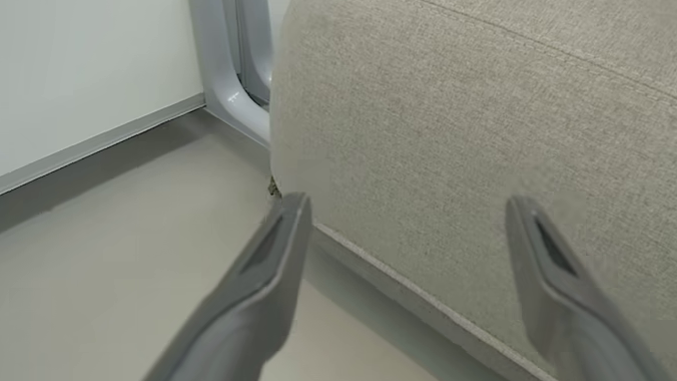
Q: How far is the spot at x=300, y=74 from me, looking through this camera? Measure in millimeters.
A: ~376 millimeters
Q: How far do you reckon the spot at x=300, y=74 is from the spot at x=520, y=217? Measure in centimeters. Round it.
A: ~30 centimeters
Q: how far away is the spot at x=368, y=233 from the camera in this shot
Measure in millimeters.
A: ~394 millimeters
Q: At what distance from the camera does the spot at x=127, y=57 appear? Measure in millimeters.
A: ~561 millimeters
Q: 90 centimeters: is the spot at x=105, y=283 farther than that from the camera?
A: no
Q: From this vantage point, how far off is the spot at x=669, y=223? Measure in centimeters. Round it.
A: ~23 centimeters
